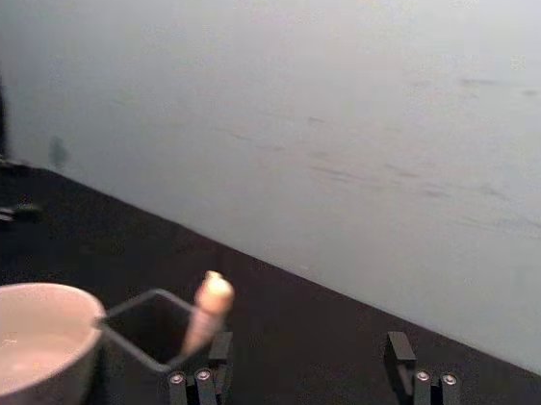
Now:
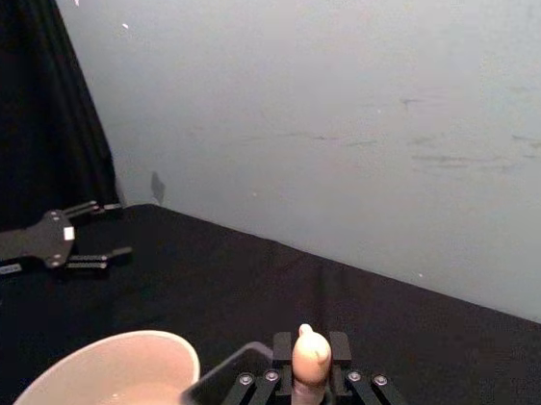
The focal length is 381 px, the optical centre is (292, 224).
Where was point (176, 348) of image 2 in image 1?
[78, 302]
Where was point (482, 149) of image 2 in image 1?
[364, 170]
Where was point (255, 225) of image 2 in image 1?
[161, 206]
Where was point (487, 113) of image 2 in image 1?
[371, 142]
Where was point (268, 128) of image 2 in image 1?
[189, 117]
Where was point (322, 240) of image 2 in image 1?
[224, 228]
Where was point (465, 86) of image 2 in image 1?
[358, 118]
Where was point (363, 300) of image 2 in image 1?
[253, 283]
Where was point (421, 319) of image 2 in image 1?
[299, 302]
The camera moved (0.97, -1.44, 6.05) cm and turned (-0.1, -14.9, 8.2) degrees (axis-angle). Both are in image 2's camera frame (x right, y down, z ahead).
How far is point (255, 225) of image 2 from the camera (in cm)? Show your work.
Same point in image 1: (161, 206)
Lens distortion: small
With the camera's turn undone = (161, 206) rotated by (0.1, 14.9, -8.2) degrees = (263, 217)
Disparity in x = 263 - 255 = 8 px, too small to triangulate
Depth ≈ 64.9 cm
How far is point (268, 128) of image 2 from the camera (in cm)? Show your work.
Same point in image 1: (189, 117)
Lens distortion: small
With the camera's turn undone = (189, 117) rotated by (0.1, 14.9, -8.2) degrees = (277, 129)
Disparity in x = 277 - 268 = 9 px, too small to triangulate
Depth ≈ 54.2 cm
